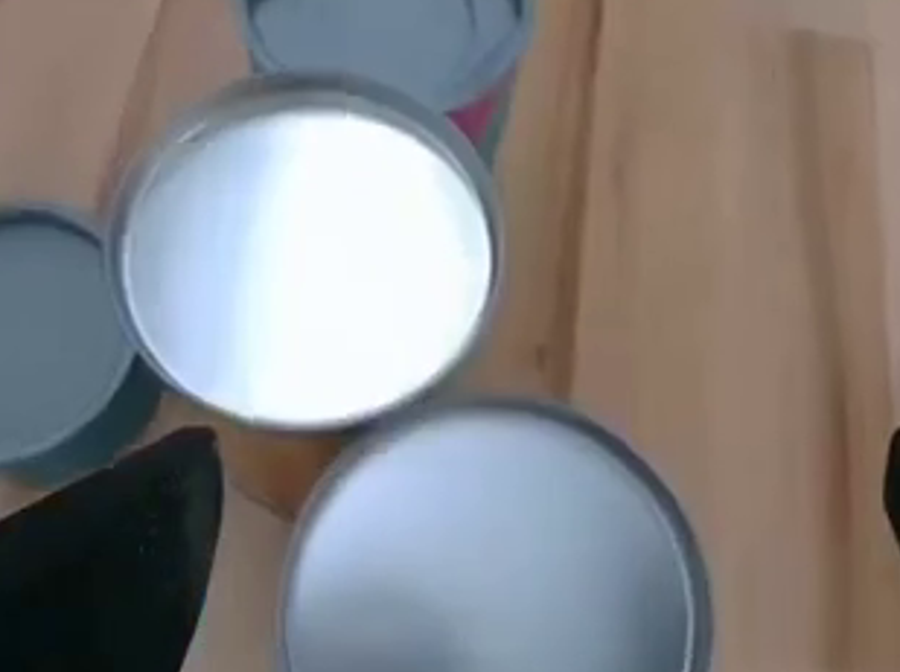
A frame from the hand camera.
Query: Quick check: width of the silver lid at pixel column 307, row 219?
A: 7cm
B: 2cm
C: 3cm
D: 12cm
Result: A
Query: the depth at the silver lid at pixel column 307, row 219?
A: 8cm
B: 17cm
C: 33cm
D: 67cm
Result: B
